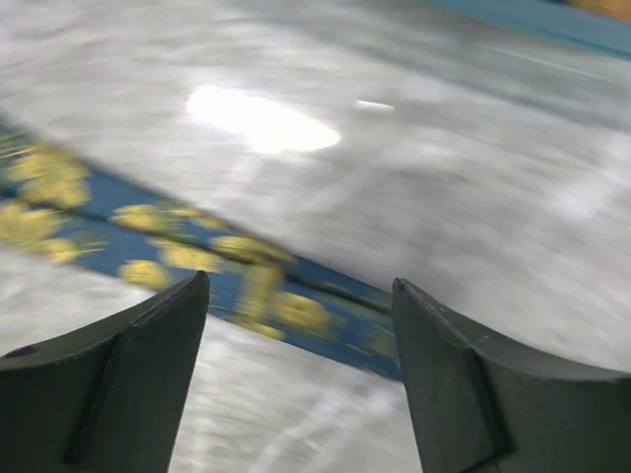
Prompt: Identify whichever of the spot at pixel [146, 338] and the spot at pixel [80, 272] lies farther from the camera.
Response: the spot at pixel [80, 272]

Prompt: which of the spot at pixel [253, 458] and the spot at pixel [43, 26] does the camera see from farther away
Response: the spot at pixel [253, 458]

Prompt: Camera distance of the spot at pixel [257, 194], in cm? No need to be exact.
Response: 22 cm

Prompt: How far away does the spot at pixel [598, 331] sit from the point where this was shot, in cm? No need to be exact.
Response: 23 cm

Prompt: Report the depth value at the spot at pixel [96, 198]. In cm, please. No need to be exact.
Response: 23 cm

